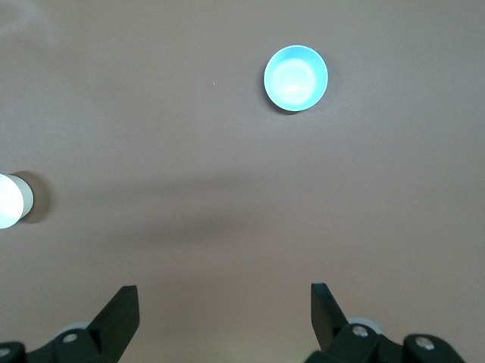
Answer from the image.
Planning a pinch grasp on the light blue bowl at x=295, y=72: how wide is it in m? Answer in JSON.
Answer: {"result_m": 0.124}
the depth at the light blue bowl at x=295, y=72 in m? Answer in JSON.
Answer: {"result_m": 0.585}
